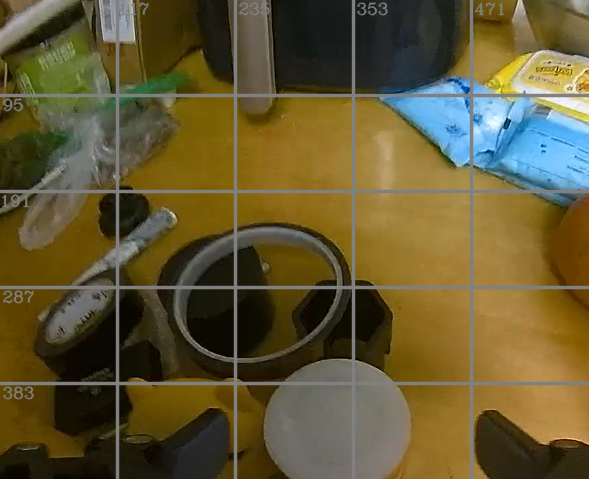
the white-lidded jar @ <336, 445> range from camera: 7 inches
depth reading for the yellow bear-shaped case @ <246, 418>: 8 inches
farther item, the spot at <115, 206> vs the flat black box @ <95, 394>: The spot at <115, 206>
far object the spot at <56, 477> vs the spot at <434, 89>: The spot at <434, 89>
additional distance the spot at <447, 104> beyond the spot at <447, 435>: 7 inches
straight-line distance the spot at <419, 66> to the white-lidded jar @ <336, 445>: 14 inches
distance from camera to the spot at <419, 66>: 16 inches
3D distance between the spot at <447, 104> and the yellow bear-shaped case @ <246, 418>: 12 inches
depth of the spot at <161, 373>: 10 inches
